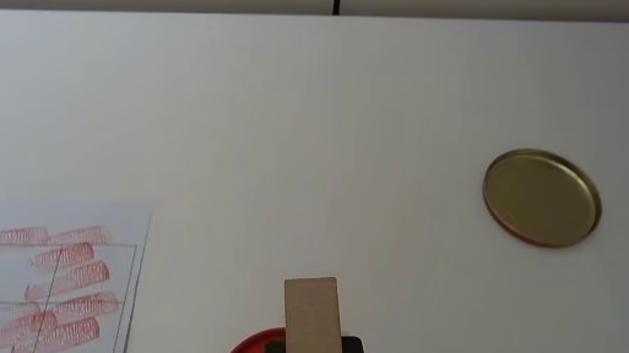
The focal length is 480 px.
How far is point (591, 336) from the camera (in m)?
0.240
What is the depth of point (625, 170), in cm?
29.2
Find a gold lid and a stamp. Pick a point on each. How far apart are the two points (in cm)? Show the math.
Gold lid: pixel (541, 196), depth: about 27.6 cm
Stamp: pixel (314, 348), depth: about 15.4 cm
Gap in the image plane: about 14.6 cm
Depth gap = 27.6 - 15.4 = 12.2 cm
Total distance = sqrt(gap in the image plane^2 + depth gap^2) = sqrt(14.6^2 + 12.2^2) = 19.0 cm
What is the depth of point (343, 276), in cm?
25.1
